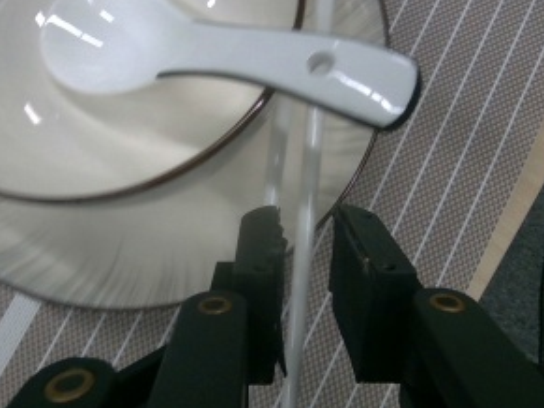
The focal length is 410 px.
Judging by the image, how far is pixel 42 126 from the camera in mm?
141

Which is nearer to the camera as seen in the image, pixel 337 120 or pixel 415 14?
pixel 337 120

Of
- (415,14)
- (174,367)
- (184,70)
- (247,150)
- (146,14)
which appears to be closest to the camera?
(174,367)

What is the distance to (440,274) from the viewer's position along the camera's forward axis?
167 millimetres

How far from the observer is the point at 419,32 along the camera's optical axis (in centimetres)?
18.2

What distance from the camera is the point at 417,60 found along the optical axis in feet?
0.591

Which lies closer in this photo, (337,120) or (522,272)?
(337,120)

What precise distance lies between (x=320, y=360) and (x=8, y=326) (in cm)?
12.5

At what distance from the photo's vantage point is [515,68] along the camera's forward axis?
18.1 centimetres

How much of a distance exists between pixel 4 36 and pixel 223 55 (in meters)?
0.088

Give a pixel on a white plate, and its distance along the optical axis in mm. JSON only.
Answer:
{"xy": [60, 257], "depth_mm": 147}

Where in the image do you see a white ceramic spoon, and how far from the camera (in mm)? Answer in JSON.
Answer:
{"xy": [247, 60], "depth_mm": 98}

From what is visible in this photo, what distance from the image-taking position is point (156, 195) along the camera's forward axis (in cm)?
10.8

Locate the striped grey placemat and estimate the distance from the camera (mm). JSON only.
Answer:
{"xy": [472, 145], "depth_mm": 175}

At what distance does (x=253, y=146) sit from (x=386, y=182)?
58mm

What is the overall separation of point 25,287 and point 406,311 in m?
0.120

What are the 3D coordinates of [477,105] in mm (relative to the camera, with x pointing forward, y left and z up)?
(178, -90, 43)

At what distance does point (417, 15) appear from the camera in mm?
183

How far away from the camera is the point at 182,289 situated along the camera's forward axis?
136mm

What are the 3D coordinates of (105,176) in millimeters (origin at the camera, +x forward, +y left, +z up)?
(141, 58, 9)
